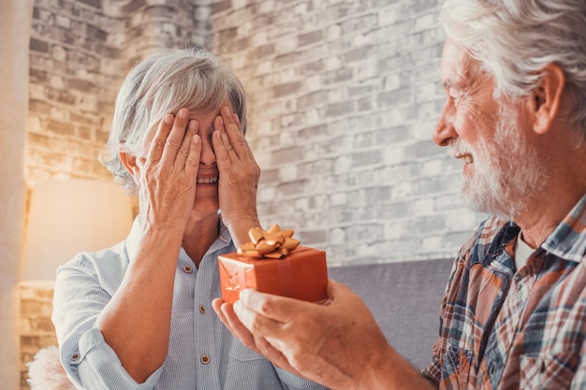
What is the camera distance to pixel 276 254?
0.97 m

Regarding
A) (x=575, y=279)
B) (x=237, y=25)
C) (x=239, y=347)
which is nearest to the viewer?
(x=575, y=279)

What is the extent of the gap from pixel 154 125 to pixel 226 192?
207mm

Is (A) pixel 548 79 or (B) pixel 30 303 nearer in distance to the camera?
(A) pixel 548 79

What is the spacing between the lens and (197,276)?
143 centimetres

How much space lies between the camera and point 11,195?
2.72 meters

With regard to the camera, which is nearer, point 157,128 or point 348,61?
point 157,128

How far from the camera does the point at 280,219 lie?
3006 millimetres

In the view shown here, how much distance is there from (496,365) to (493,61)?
19.0 inches

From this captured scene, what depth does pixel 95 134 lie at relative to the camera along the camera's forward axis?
3.29m

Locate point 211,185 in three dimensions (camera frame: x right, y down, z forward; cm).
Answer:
(-18, -2, 144)

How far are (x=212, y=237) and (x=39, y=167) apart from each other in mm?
1802

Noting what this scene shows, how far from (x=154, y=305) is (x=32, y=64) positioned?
2.18 metres

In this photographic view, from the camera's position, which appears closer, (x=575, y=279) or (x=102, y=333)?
(x=575, y=279)

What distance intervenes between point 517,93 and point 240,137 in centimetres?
60

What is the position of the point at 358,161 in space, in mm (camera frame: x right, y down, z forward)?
(273, -140, 2729)

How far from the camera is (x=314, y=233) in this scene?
9.39ft

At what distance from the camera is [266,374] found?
138cm

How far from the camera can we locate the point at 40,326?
2941mm

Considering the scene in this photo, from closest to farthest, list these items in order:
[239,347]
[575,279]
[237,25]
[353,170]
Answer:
[575,279], [239,347], [353,170], [237,25]

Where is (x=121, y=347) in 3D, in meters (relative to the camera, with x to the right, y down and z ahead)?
(-0.32, 0.28, 1.23)

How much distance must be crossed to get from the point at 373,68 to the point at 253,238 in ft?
6.02

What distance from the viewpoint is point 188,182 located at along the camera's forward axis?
136cm
